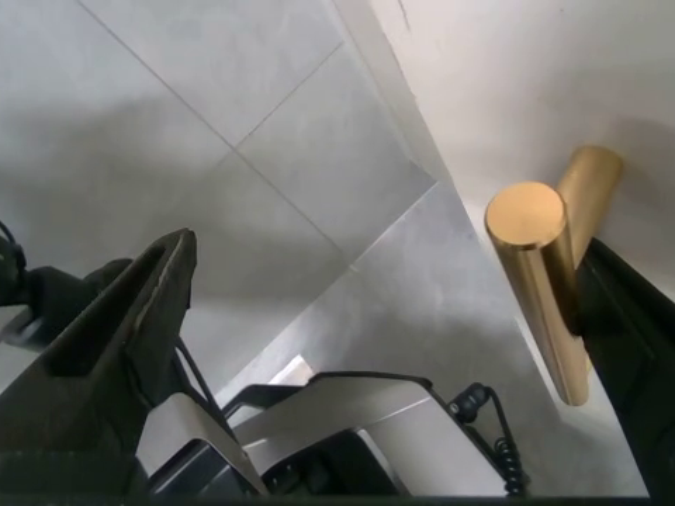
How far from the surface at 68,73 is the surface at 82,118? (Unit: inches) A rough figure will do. 2 inches
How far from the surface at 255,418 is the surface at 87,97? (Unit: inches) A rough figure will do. 19 inches
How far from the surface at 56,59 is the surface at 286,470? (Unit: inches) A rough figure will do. 22 inches
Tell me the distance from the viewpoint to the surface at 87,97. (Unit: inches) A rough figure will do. 20 inches
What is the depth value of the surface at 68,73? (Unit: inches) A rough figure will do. 19 inches
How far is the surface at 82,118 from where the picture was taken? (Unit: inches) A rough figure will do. 20 inches
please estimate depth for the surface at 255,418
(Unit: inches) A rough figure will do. 27 inches
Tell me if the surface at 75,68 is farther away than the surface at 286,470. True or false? false
